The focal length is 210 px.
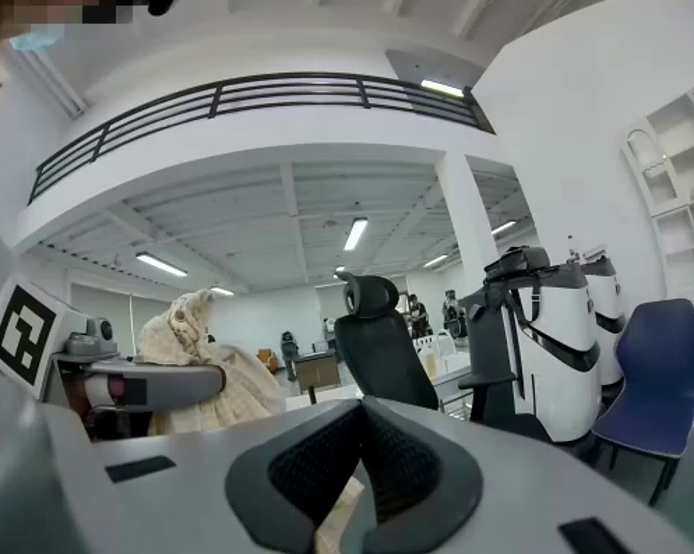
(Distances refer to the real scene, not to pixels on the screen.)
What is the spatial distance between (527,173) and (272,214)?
3.115m

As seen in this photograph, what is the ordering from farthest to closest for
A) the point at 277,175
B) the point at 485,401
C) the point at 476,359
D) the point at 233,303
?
the point at 233,303
the point at 277,175
the point at 476,359
the point at 485,401

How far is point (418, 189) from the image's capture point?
2.731 metres

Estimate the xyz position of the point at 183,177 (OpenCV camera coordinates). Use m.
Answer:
(-1.309, -0.804, 1.393)

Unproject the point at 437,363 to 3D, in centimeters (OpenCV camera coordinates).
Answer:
(64.1, 61.3, 133.2)

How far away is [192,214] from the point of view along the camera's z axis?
7.474ft

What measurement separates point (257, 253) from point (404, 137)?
3208 millimetres

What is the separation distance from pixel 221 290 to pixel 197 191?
304.4cm

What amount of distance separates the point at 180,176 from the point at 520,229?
18.315 feet

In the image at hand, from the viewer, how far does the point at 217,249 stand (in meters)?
3.296

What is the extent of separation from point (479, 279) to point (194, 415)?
1.778m

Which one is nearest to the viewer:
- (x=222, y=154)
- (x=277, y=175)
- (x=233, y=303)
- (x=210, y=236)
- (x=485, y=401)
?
(x=485, y=401)

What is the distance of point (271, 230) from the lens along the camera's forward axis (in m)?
3.158

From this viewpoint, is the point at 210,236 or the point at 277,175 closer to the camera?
the point at 277,175

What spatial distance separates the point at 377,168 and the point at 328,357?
3141 mm

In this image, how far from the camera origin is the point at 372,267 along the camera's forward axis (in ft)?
16.818

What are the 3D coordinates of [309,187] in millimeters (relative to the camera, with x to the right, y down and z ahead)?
(-448, -1050, 2378)

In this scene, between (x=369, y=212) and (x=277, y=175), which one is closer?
(x=277, y=175)

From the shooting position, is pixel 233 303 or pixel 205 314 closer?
pixel 205 314

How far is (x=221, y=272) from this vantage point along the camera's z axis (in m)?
4.047

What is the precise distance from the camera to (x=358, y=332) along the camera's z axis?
0.567 metres

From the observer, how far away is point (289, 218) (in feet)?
8.821

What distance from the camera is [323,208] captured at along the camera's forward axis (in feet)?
9.427
